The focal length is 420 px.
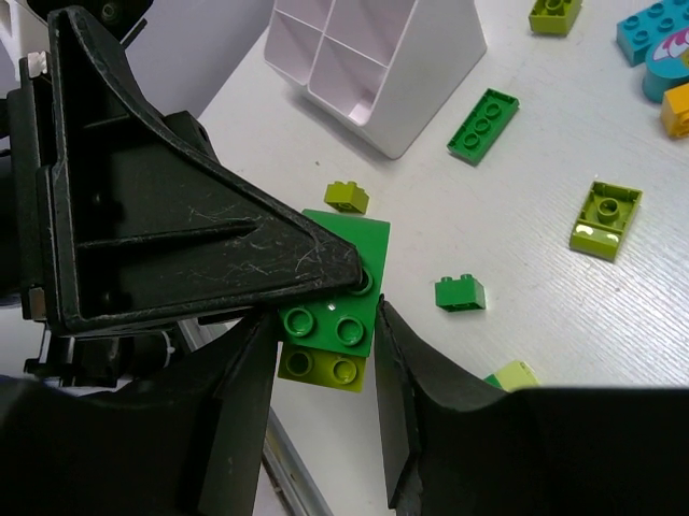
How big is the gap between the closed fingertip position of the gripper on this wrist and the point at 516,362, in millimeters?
196

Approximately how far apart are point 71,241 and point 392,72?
29.7cm

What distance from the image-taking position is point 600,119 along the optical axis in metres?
0.334

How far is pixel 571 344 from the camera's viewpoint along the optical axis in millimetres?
304

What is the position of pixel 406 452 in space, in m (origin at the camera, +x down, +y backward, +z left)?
(0.031, -0.070, -0.010)

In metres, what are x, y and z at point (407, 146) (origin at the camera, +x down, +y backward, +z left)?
(-0.117, -0.418, -0.062)

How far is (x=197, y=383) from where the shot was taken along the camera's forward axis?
0.077m

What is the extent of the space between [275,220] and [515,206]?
0.279 metres

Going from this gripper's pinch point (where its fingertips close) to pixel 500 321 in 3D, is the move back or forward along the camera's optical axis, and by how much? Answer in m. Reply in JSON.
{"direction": "forward", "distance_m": 0.185}

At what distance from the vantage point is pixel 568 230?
1.066 ft

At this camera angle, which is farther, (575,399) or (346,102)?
(346,102)

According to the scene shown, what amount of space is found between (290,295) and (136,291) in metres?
0.047

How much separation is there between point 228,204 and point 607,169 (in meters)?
0.311

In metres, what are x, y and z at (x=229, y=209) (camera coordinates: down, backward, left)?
(-0.017, -0.128, 0.035)

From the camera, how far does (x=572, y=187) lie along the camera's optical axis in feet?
1.090

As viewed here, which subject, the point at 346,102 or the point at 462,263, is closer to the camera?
the point at 462,263

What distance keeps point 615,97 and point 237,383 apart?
377 millimetres

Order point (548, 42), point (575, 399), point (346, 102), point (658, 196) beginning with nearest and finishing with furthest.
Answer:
point (575, 399) < point (658, 196) < point (548, 42) < point (346, 102)

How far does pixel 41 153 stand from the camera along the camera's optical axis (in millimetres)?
130

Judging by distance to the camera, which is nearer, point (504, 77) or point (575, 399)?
point (575, 399)

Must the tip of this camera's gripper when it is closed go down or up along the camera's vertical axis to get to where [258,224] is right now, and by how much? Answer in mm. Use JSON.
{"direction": "up", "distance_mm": 29}

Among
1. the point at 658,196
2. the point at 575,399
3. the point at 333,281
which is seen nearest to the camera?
the point at 575,399

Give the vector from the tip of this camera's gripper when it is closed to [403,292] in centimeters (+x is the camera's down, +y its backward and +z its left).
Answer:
(0.9, -23.5, -5.9)

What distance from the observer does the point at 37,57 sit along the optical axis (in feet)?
0.440

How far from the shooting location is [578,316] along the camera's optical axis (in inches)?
12.06

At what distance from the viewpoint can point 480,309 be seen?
0.340 metres

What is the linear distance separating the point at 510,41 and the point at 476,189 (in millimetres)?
151
